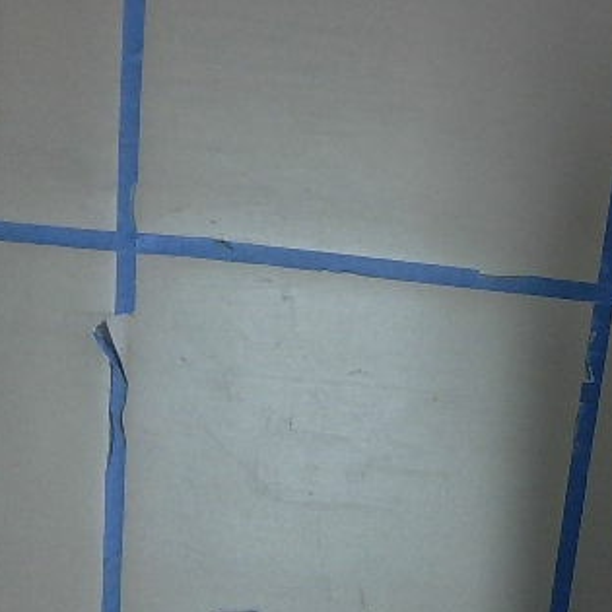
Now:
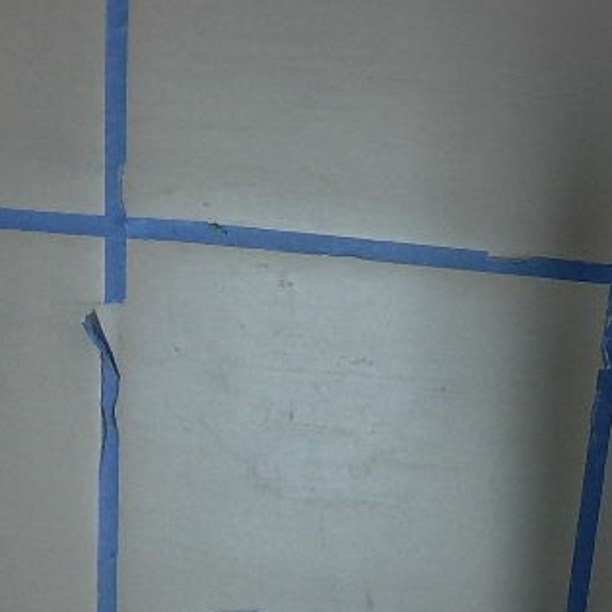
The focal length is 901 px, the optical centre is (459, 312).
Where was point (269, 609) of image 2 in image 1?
[267, 607]
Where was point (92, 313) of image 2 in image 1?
[102, 324]
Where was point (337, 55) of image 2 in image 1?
[339, 83]
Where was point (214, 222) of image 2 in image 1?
[221, 239]
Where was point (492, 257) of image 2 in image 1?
[482, 275]
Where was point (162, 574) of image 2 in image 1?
[165, 572]
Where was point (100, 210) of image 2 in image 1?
[112, 226]
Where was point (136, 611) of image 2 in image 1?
[140, 608]
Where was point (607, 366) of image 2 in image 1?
[590, 379]
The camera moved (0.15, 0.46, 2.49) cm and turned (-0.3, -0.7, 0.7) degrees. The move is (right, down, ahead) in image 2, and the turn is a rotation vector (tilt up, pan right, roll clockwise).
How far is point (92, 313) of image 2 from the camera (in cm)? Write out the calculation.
Same point in image 1: (102, 324)
Lens distortion: small
Corrected for the turn = (102, 324) rotated by (0.3, 0.7, -0.7) degrees = (115, 324)
Shift in x = 115 - 92 = 23 px
Pixels from centre = 115 - 459 = -344 px
Depth = (focal length · move right - pixels from centre · move ahead) / shift = (901 · 0.15 - (-344) · 2.49) / 23 = (135.15 - (-856.56)) / 23 = 991.71 / 23 = 43.1 cm
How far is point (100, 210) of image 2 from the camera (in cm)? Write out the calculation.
Same point in image 1: (112, 226)
Lens distortion: small
Corrected for the turn = (112, 226) rotated by (0.3, 0.7, -0.7) degrees = (123, 226)
Shift in x = 123 - 100 = 23 px
Pixels from centre = 123 - 459 = -336 px
Depth = (focal length · move right - pixels from centre · move ahead) / shift = (901 · 0.15 - (-336) · 2.49) / 23 = (135.15 - (-836.64)) / 23 = 971.79 / 23 = 42.3 cm
